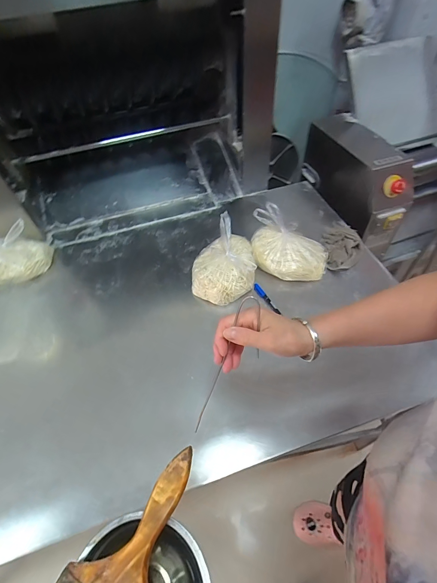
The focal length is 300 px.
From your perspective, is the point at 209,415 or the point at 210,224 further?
the point at 210,224

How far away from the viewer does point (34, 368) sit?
2.284ft

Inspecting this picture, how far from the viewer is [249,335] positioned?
361 mm

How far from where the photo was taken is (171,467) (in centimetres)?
33.3

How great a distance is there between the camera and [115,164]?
3.586 ft

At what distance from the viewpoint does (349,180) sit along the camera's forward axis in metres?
0.996

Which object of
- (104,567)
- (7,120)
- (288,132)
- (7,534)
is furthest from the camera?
(288,132)

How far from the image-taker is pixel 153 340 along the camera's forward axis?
720mm

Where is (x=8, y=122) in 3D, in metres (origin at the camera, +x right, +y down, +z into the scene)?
(-0.566, -0.455, 0.809)

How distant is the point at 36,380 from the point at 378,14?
5.057 ft

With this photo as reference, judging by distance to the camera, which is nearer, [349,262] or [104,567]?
[104,567]

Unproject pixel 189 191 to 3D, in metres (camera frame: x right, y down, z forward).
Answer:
(-0.099, -0.348, 1.043)

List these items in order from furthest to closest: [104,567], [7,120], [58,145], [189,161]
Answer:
[189,161], [58,145], [7,120], [104,567]

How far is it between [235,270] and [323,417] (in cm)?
37.2

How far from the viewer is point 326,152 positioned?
1.023 metres

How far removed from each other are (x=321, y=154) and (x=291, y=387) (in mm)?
812

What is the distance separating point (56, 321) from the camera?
77.2 centimetres

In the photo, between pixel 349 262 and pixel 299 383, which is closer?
pixel 299 383

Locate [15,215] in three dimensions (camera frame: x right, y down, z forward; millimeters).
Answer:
(-582, -217, 862)

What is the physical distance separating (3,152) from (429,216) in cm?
140.5

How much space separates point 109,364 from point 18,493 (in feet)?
0.899

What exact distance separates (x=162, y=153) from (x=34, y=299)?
0.635 m

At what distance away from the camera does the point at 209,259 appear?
774 mm
